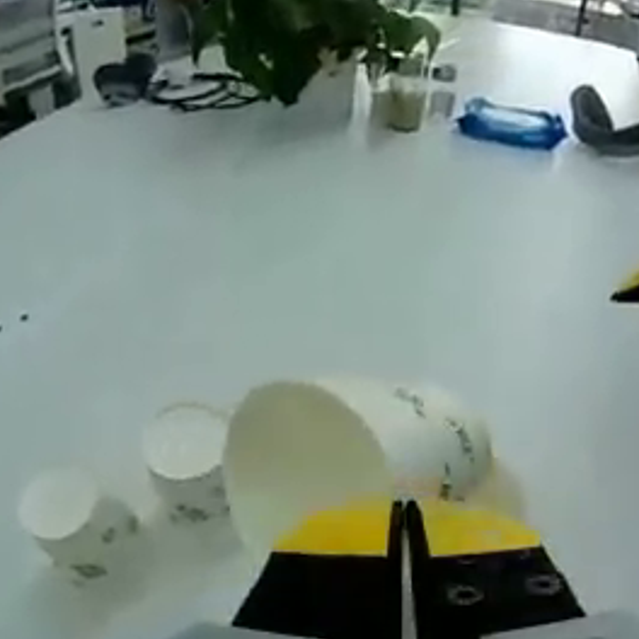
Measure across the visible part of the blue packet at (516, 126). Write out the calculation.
True size ≈ 17.1 cm
Edge pixels: (464, 115), (566, 137)
Size in the image = √((566 − 464)² + (137 − 115)²) = 104 px
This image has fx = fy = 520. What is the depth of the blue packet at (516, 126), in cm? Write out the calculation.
Distance = focal length × true size / size in the image = 520 × 17.1 / 104 = 85.5 cm
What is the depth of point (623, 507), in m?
0.309
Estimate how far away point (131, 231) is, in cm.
56.1
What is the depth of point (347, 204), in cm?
62.6
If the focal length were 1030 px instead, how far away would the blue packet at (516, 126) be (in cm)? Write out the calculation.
Distance = focal length × true size / size in the image = 1030 × 17.1 / 104 = 169.4 cm
